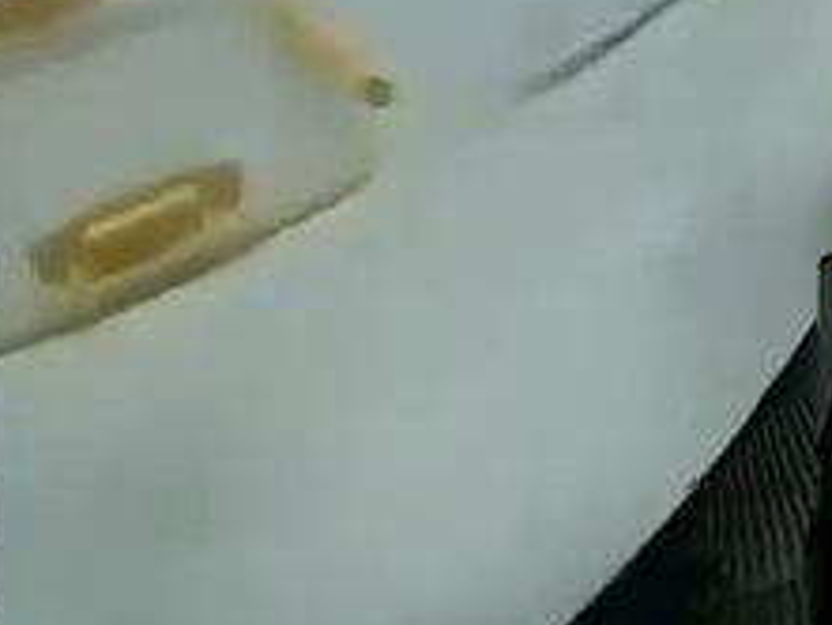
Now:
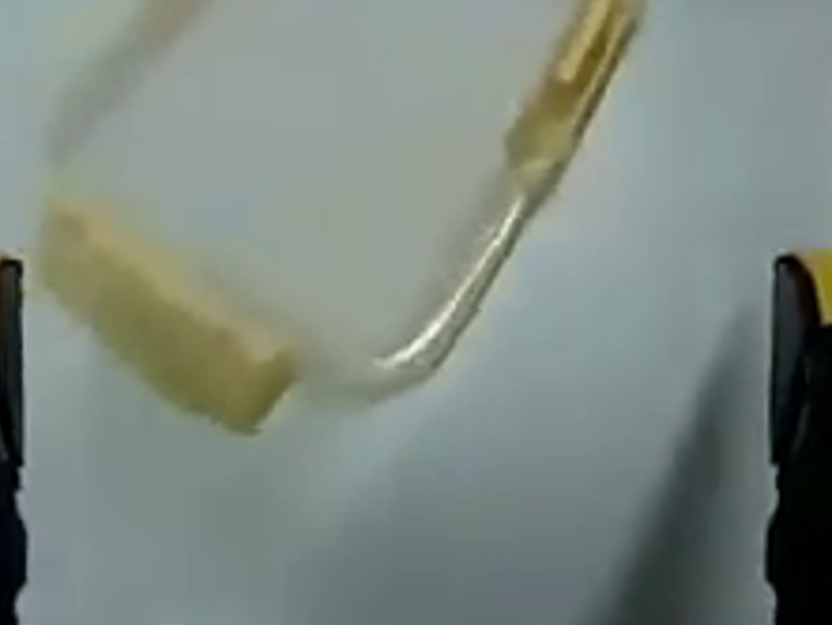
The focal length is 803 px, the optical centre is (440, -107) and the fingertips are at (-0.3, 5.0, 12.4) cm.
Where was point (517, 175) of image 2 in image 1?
[48, 292]
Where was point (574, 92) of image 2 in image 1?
[105, 257]
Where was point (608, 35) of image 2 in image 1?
[164, 235]
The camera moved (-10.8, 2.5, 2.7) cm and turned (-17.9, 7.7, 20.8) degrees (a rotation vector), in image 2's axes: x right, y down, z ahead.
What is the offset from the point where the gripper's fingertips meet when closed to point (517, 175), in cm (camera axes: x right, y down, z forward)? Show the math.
In image 1: (48, 292)
Lens distortion: too large to triangulate
Depth by eye ≈ 16.9 cm
Right of the camera ≈ 1.7 cm
Down from the camera ≈ 6.2 cm
Offset = (right, down, depth) − fingertips = (1.7, 6.2, 16.9) − (-0.3, 5.0, 12.4) = (2.0, 1.2, 4.5) cm
Between the fingers? no
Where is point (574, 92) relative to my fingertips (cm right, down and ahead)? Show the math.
In image 1: (105, 257)
Lens distortion: large, but it has little effect on this depth
Corrected for the turn = (105, 257) rotated by (17.9, -7.7, -20.8) degrees = (120, 106)
Shift in x = 120 − 574 = -454 px
Pixels from centre = 120 − 440 = -320 px
Depth = (focal length × move right − pixels from centre × move ahead) / shift = (803 × (-10.8) − (-320) × 2.7) / (-454) = (-8672.4 − (-864)) / (-454) = -7808.4 / (-454) = 17.2 cm
Right of the camera = (x − centre x) × depth / focal length = (574 − 440) × 17.2 / 803 = 2.9 cm
Down from the camera = (y − centre y) × depth / focal length = (92 − (-107)) × 17.2 / 803 = 4.3 cm
Offset = (right, down, depth) − fingertips = (2.9, 4.3, 17.2) − (-0.3, 5.0, 12.4) = (3.2, -0.7, 4.8) cm
Between the fingers? no
